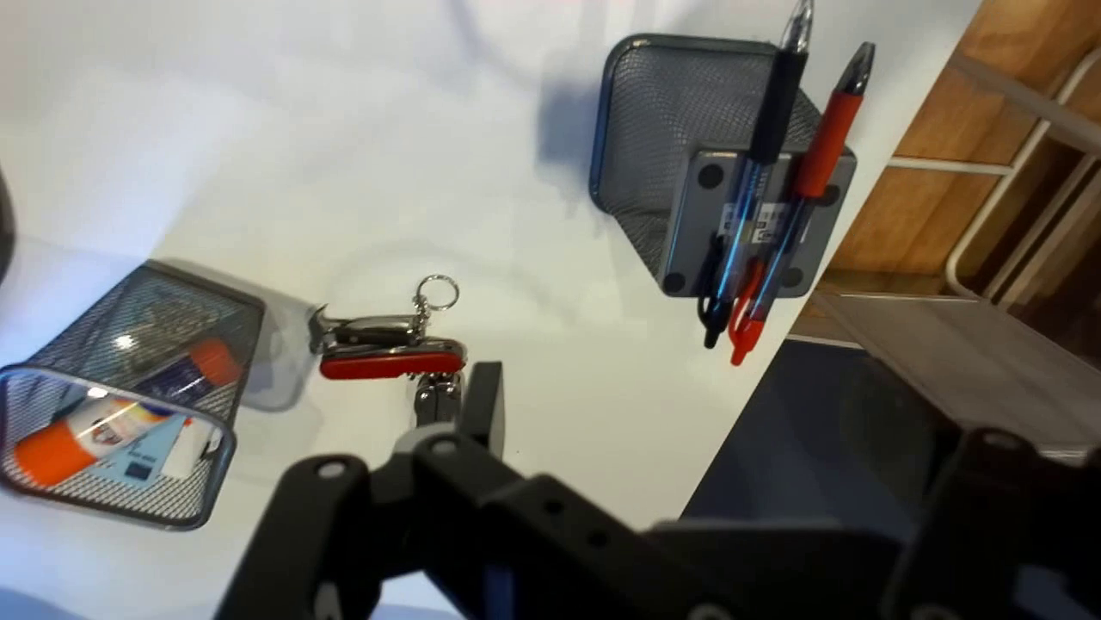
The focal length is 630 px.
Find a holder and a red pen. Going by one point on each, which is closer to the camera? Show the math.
Holder: at (166, 308), depth: about 34.7 cm
Red pen: at (827, 145), depth: about 22.6 cm
Compare the depths: 22.6 < 34.7
Closer to the camera: red pen
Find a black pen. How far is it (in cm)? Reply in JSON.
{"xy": [781, 89], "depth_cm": 22.2}
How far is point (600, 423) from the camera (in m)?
0.477
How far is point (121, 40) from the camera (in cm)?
29.2
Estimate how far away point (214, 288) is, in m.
0.369
